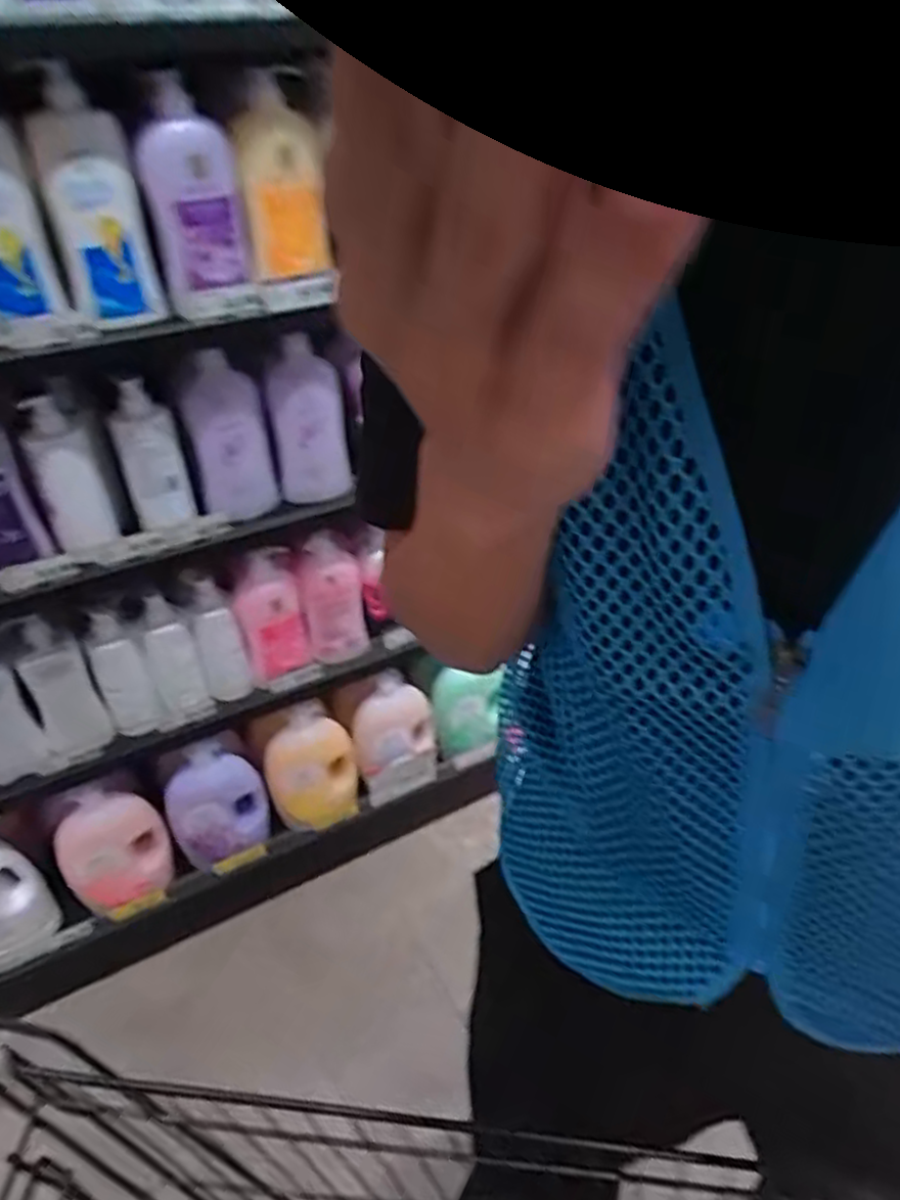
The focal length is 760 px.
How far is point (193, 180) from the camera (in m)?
0.85
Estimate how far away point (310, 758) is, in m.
1.42
